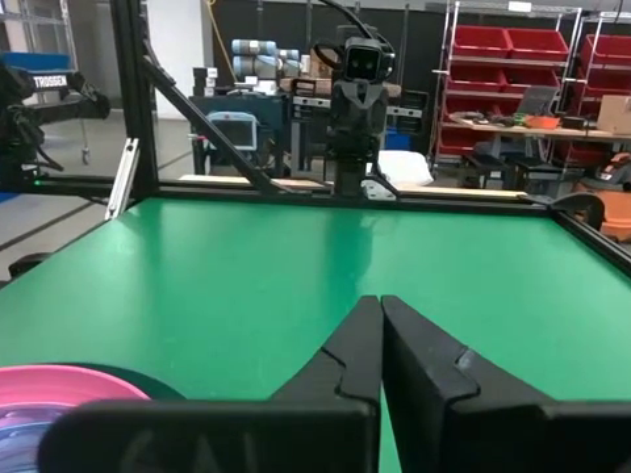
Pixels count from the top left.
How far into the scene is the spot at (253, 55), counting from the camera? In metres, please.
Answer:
2.65
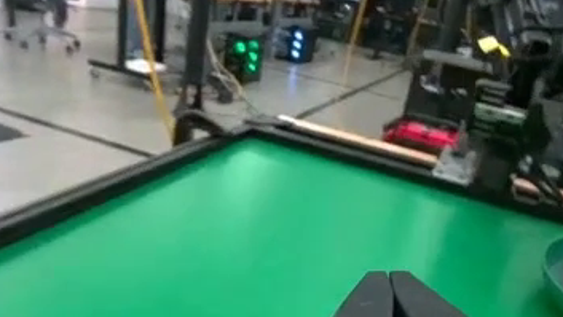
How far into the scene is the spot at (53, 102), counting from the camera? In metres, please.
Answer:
3.72
